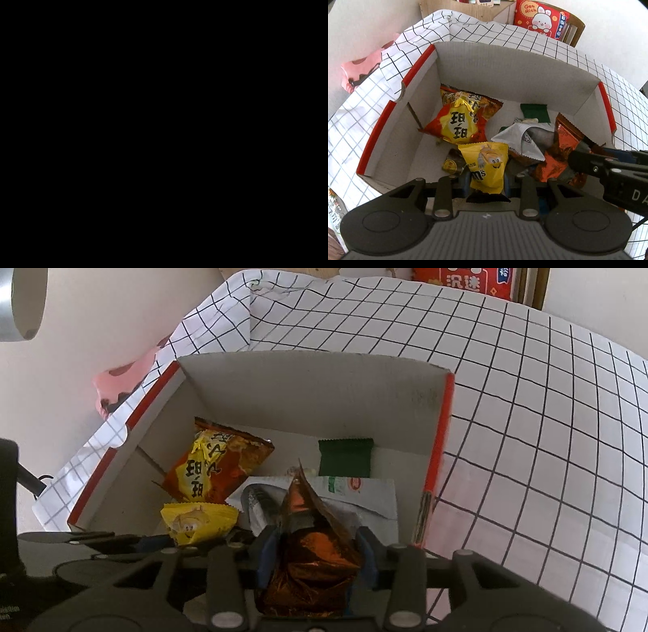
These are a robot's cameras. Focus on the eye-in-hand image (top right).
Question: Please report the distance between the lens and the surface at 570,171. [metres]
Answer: It's about 0.133 metres away.

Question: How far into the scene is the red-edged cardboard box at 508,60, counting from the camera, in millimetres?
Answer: Its depth is about 205 millimetres.

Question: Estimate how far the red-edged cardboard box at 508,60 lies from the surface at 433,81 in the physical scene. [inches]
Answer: ~4.9 inches

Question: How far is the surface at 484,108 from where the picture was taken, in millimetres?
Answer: I'd estimate 218 millimetres.

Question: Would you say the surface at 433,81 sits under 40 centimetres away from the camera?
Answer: yes

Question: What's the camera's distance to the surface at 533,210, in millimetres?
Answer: Around 59 millimetres.

